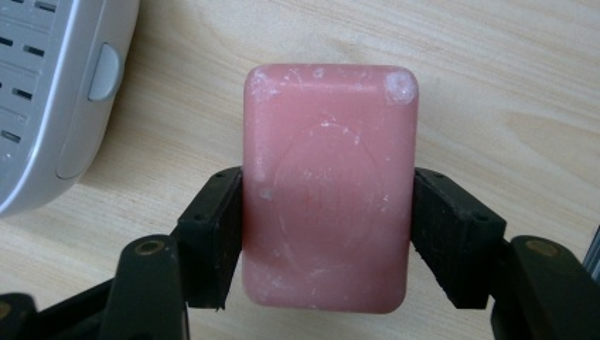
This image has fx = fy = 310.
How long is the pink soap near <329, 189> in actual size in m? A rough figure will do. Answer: Measured end to end, the pink soap near <329, 189> is approximately 0.07 meters.
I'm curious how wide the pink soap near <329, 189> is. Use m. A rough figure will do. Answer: The pink soap near <329, 189> measures 0.05 meters across.
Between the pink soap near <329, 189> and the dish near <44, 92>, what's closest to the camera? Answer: Between the pink soap near <329, 189> and the dish near <44, 92>, the one more in the foreground is the pink soap.
